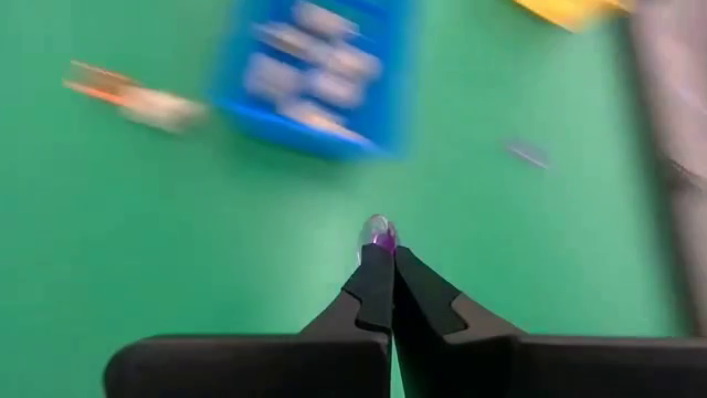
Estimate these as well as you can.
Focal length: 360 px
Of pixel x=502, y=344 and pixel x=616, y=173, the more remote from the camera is pixel x=616, y=173.
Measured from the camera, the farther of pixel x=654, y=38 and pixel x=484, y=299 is pixel x=654, y=38.
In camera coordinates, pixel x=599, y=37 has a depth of 42.0 cm.
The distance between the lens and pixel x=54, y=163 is 21.9 cm.
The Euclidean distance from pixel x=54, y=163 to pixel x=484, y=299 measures 31.1 cm.
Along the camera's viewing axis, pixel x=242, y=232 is 24.1 cm out.
